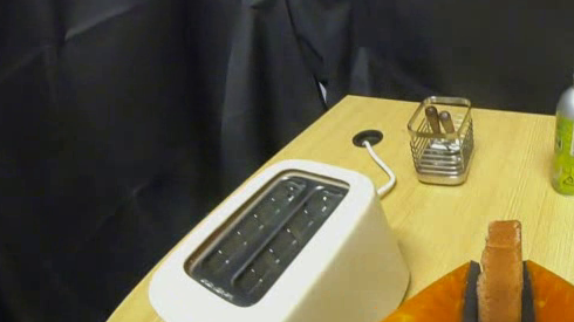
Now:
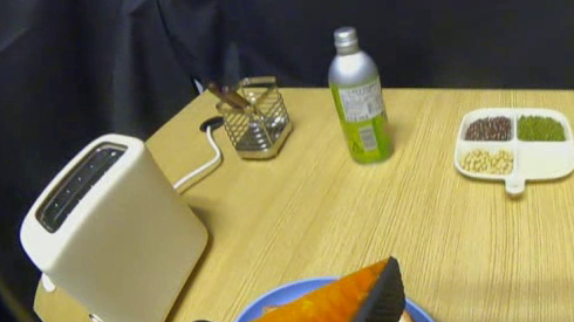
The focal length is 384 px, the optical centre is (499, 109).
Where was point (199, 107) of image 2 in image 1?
[342, 117]
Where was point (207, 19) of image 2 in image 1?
[339, 20]
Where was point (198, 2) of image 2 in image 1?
[332, 2]
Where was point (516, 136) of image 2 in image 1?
out of view
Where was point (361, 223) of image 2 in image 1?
out of view
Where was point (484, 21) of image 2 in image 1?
out of view
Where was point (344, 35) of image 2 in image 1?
out of view
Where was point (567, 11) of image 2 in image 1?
out of view
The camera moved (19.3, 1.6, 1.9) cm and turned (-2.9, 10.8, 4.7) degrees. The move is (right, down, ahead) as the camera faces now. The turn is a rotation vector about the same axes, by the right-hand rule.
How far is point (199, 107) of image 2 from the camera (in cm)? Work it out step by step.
Match in image 1: (342, 117)
Lens distortion: too large to triangulate
Estimated depth ≈ 61.7 cm
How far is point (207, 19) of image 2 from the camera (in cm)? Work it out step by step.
Match in image 1: (339, 20)
Lens distortion: too large to triangulate
Estimated depth ≈ 78.8 cm
